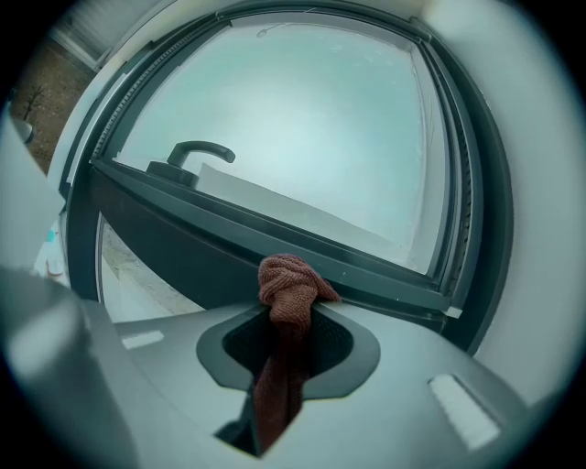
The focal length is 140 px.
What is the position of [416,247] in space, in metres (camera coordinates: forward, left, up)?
(0.157, -0.173, -0.025)

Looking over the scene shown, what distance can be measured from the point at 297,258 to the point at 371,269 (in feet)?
0.220

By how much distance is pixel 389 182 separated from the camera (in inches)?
6.93

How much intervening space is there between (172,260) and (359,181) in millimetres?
246

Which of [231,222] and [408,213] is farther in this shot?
[408,213]

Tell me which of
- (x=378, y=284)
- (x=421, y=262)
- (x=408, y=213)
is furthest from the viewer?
(x=408, y=213)

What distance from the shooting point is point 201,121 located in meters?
0.194

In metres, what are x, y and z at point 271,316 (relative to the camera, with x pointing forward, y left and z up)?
(0.079, 0.014, -0.055)

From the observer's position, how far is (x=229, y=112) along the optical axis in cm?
19.1

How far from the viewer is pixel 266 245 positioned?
10.4cm

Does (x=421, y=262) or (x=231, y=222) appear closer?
(x=231, y=222)

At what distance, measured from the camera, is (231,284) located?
111mm

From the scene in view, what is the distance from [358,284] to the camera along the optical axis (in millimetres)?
96

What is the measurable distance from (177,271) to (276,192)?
0.487 ft

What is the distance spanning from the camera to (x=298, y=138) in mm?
183

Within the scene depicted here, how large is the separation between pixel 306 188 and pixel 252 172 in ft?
0.263

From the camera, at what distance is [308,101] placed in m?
0.185

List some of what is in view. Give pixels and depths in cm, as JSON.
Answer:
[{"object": "crumpled rust-red knitted cloth", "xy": [288, 290], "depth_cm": 8.5}]
